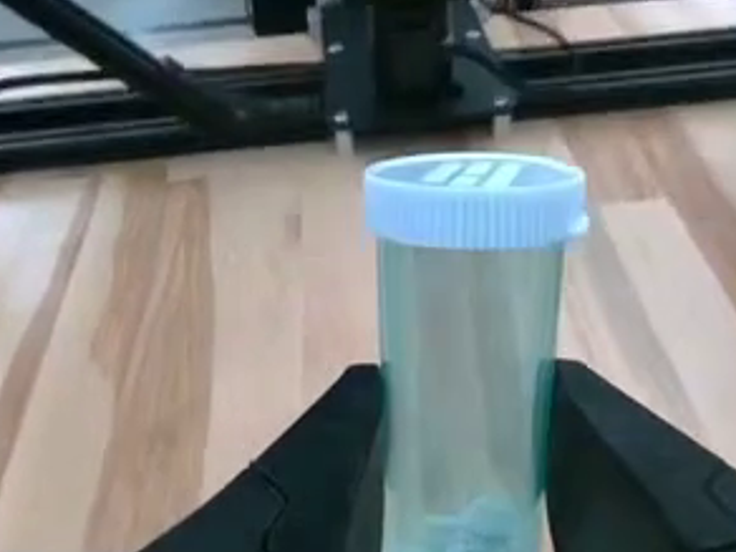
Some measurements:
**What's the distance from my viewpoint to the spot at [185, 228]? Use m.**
approximately 0.497 m

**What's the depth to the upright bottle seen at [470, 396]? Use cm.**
approximately 9.8 cm

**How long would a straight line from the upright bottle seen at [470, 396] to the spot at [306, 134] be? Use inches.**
approximately 18.6 in

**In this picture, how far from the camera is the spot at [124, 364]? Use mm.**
approximately 413 mm

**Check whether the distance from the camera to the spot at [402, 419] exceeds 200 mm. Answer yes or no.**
no

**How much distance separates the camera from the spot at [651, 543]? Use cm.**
approximately 7.0 cm

